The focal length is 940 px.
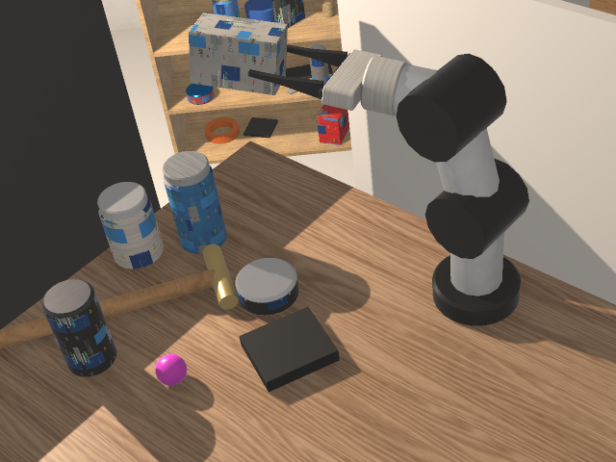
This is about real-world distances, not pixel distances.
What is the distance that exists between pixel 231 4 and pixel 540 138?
4.670ft

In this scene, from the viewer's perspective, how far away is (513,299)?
1.213 m

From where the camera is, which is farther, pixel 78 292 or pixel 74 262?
pixel 74 262

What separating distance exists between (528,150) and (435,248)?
12.29 inches

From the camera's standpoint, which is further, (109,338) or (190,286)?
(190,286)

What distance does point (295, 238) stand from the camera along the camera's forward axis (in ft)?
4.553

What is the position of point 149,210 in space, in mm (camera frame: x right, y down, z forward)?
(-223, -29, 1331)

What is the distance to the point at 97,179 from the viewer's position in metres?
1.811

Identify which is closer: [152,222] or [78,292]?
[78,292]

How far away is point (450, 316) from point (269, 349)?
240mm

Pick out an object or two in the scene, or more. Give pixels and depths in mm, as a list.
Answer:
- jar (130, 225): 1314 mm
- ball (170, 370): 1181 mm
- box (237, 52): 1267 mm
- can (79, 327): 1168 mm

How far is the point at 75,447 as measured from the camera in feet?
3.782

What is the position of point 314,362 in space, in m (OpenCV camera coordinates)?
(0.008, 0.166, 1.186)

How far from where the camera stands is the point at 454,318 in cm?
122.5

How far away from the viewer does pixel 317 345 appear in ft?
3.949

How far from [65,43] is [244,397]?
2.545 ft

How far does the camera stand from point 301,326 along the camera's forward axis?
123.0 cm

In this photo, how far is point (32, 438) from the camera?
1.170 m
